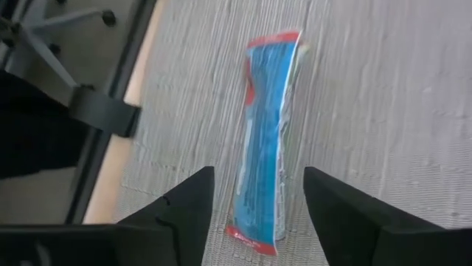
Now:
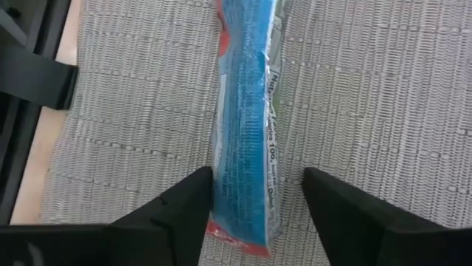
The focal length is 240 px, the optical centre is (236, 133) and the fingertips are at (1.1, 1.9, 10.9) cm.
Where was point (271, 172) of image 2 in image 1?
[279, 191]
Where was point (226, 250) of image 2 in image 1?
[248, 250]
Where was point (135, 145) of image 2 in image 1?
[183, 168]
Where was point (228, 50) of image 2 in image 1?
[254, 103]
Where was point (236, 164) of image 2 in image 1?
[255, 184]
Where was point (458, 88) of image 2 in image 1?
[423, 131]
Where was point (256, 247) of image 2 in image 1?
[266, 247]
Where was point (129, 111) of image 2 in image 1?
[180, 143]
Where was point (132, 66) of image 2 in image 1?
[183, 110]
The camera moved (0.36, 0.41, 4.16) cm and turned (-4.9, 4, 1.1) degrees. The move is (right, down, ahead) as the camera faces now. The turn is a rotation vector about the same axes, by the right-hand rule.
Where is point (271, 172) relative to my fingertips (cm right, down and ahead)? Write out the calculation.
Match in image 1: (279, 191)
Lens distortion: small
Without the rotation = (279, 191) rotated by (4.9, -4, -1.1) degrees = (262, 169)
Parallax in x = 262 − 271 = -9 px, too small to triangulate
Depth by eye ≈ 8.7 cm
Right of the camera = (x − centre x) × depth / focal length = (271 − 236) × 8.7 / 240 = 1.3 cm
Down from the camera = (y − centre y) × depth / focal length = (172 − 133) × 8.7 / 240 = 1.4 cm
From the fingertips = (right, down, depth) − fingertips = (1.3, 1.4, 8.7) − (1.1, 1.9, 10.9) = (0.2, -0.5, -2.2) cm
Between the fingers? maybe
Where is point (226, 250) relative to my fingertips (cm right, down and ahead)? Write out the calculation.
Match in image 1: (248, 250)
Lens distortion: small
Without the rotation = (248, 250) rotated by (4.9, -4, -1.1) degrees = (233, 225)
Parallax in y = 225 − 250 = -25 px
Pixels from centre = 225 − 133 = 92 px
Depth = (focal length × move down − pixels from centre × move ahead) / parallax = (240 × 0.41 − 92 × 4.16) / (-25) = (98.4 − 382.72) / (-25) = -284.32 / (-25) = 11.4 cm
Right of the camera = (x − centre x) × depth / focal length = (226 − 236) × 11.4 / 240 = -0.5 cm
Down from the camera = (y − centre y) × depth / focal length = (250 − 133) × 11.4 / 240 = 5.6 cm
From the fingertips = (right, down, depth) − fingertips = (-0.5, 5.6, 11.4) − (1.1, 1.9, 10.9) = (-1.6, 3.7, 0.5) cm
Between the fingers? no
